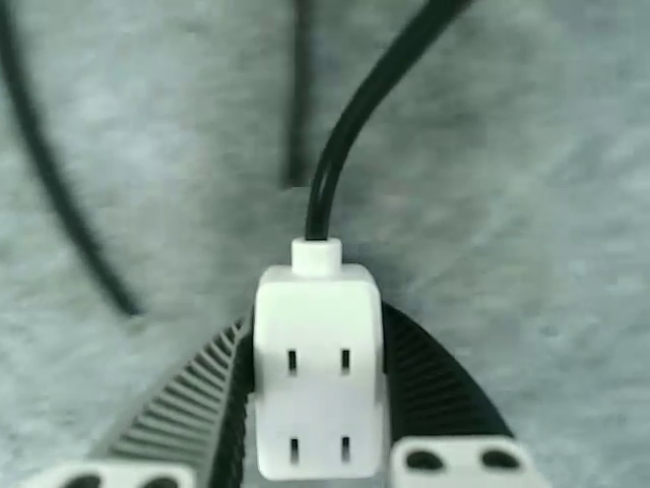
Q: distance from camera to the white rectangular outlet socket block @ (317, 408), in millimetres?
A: 101 millimetres.
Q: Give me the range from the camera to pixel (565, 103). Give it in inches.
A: 4.1 inches.
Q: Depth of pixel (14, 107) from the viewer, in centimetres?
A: 9.9 centimetres.
